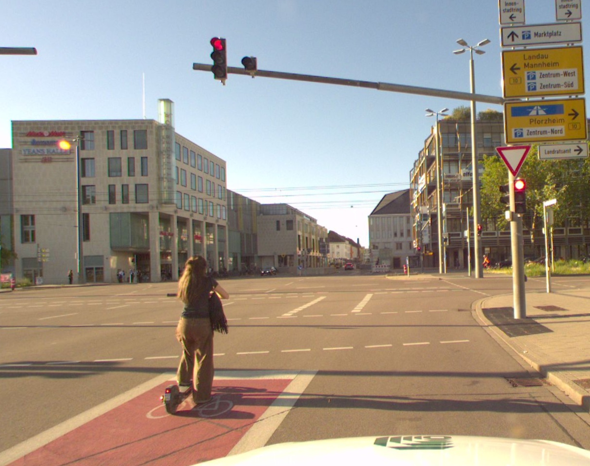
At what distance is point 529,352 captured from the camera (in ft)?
21.6

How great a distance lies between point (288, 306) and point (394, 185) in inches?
804

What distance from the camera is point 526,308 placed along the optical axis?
1186 cm

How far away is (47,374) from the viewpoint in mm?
7336

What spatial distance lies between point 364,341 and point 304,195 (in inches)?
1170

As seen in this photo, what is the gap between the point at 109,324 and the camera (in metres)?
13.2

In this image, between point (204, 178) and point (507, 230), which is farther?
point (204, 178)

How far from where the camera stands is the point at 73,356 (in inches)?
346

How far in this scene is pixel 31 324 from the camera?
1412cm

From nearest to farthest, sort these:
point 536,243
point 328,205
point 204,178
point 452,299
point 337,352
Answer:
point 337,352
point 452,299
point 328,205
point 536,243
point 204,178

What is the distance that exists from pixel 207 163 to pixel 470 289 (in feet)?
233

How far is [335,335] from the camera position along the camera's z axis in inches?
367

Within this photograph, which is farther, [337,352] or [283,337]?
[283,337]

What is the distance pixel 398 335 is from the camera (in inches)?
352

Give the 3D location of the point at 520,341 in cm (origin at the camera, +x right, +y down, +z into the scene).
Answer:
(391, 186, 748)

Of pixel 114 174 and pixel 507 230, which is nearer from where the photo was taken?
pixel 507 230

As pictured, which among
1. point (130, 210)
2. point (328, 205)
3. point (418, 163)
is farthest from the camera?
point (418, 163)

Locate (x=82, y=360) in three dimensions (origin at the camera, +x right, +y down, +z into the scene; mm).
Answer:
(-3142, 1990, 8300)

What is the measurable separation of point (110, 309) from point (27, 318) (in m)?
2.79

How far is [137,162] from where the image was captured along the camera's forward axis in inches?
2700

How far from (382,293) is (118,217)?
2187 inches

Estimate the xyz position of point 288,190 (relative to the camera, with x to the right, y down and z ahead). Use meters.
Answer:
(-0.06, -2.99, 35.23)

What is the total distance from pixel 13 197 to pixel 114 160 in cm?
1315
